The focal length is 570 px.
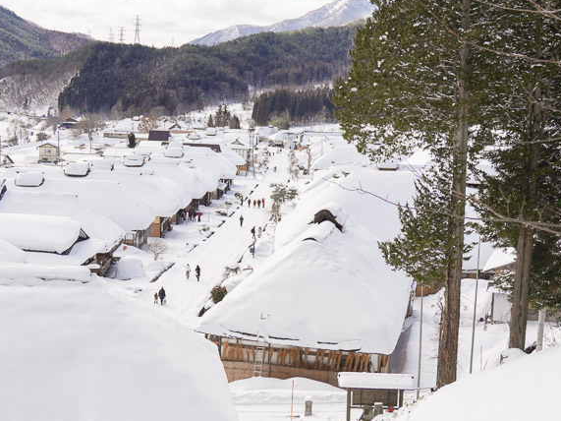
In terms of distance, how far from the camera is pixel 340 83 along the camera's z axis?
13.8 metres

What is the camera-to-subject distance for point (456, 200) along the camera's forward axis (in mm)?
12678

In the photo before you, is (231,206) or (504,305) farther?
(231,206)

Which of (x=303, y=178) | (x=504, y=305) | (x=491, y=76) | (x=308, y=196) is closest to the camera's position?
(x=491, y=76)

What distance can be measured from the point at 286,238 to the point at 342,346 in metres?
11.0

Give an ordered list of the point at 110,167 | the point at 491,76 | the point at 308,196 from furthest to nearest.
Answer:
the point at 110,167 > the point at 308,196 > the point at 491,76

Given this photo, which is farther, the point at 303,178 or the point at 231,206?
the point at 303,178

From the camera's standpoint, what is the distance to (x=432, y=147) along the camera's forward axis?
13.9m

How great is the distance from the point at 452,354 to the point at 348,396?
2.68 m

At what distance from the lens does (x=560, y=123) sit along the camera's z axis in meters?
14.5

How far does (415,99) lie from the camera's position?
13.0 meters

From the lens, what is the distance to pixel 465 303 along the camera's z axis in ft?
93.5

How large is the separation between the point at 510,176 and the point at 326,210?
12276 mm

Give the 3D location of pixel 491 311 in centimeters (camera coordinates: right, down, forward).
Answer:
(926, 435, 2702)

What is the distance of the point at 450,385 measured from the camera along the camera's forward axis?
1130 centimetres

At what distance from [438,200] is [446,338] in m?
3.24

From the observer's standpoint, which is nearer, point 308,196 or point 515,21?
point 515,21

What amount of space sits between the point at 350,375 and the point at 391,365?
671 cm

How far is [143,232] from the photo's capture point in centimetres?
3942

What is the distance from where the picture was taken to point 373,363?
1955 cm

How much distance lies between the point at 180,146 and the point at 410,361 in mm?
54336

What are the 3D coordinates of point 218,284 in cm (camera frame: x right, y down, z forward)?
(-305, 347, 2745)

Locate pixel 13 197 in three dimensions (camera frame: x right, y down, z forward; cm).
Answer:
(-1552, -78, 3153)
